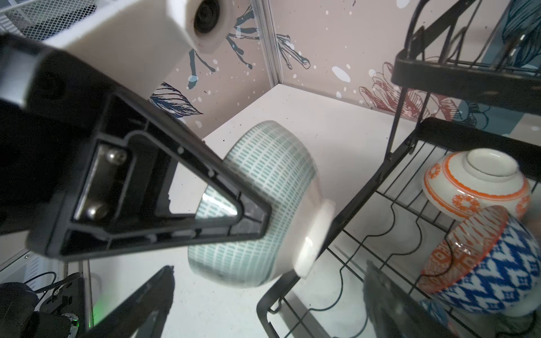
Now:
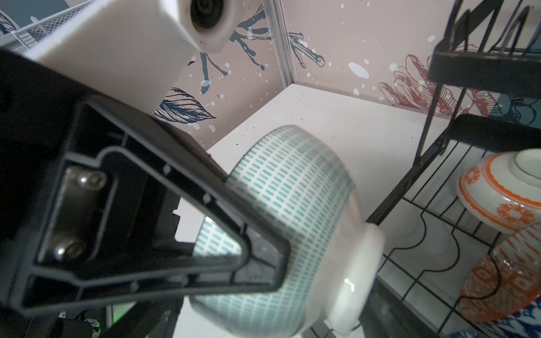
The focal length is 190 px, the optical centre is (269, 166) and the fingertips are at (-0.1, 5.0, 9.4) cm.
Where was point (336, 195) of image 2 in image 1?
[303, 175]
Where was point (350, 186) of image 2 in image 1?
[314, 170]
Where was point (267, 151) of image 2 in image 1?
[254, 140]
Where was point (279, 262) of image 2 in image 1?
[264, 218]
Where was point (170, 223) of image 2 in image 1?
[166, 200]
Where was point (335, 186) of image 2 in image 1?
[303, 169]
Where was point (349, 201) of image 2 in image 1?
[313, 180]
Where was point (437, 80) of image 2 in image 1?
[400, 84]
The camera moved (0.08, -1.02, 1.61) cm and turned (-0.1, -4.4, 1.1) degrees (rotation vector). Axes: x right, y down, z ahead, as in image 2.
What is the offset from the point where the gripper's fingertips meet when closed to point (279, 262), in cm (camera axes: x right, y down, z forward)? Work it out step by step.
Same point in image 1: (264, 218)
Lens distortion: small
Without the rotation = (264, 218) rotated by (0.1, 4.4, -1.1) degrees = (280, 218)
Disparity in y = 218 - 262 = -44 px
Pixels from centre = 218 - 166 = 52 px
Depth = (focal length × move down - pixels from centre × move ahead) / disparity = (190 × (-1.02) - 52 × 1.61) / (-44) = (-193.8 - 83.72) / (-44) = -277.52 / (-44) = 6.3 cm
Right of the camera ≈ 0.3 cm
Down from the camera ≈ 3.0 cm
From the fingertips = (right, down, depth) - fingertips = (0.3, 3.0, 6.3) - (-0.1, 5.0, 9.4) = (0.4, -2.0, -3.1) cm
Between the fingers? no
